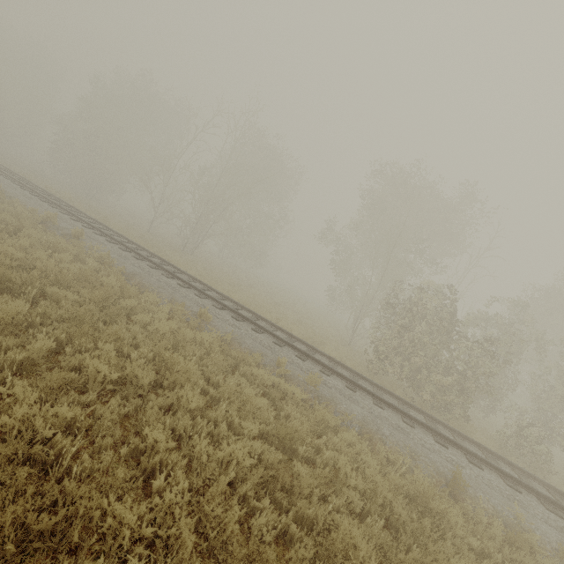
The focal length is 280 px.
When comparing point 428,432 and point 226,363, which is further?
point 428,432

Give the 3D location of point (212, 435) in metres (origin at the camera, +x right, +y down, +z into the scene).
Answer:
(-1.25, 2.78, 5.10)

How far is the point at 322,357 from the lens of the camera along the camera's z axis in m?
11.9

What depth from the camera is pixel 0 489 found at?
2748mm

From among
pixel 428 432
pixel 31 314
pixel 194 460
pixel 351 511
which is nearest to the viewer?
pixel 194 460

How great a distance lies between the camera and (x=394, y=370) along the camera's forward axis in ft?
43.4

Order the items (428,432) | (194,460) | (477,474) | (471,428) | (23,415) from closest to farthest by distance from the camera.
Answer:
1. (23,415)
2. (194,460)
3. (477,474)
4. (428,432)
5. (471,428)

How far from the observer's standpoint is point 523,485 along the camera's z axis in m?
8.17

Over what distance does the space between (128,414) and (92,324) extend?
2.58 metres

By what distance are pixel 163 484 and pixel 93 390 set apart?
215 centimetres

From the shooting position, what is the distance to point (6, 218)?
10.5 metres

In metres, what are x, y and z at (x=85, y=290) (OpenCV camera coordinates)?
(-5.38, 0.23, 7.71)

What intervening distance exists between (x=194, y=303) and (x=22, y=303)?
5636 mm

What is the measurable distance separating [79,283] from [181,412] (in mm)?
5742

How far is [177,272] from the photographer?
14.3m

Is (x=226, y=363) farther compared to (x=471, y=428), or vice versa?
(x=471, y=428)

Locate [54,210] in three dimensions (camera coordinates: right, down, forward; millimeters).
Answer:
(-12092, -3812, 14969)

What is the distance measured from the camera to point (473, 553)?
5355 millimetres

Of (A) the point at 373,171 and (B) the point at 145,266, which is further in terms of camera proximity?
(A) the point at 373,171

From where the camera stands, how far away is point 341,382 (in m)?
9.78

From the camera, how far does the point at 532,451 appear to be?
12312 millimetres

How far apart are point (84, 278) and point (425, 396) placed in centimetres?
1372
